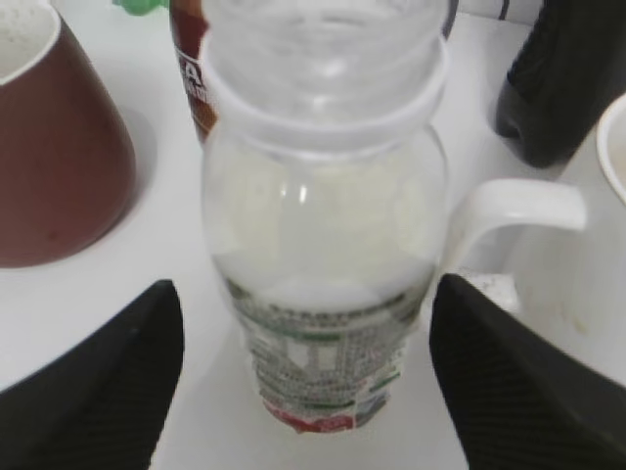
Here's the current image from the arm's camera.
Q1. displacement to the bottle at (565, 75), fingertip origin, gripper axes
Answer in metres.
A1. To bring the fingertips to the bottle at (565, 75), the gripper must move 0.110 m to the right, 0.043 m up and 0.107 m forward.

Q2. From the tips of the fingers, how far is it to the white mug in metres?
A2. Measured from the fingertips, the white mug is 0.076 m away.

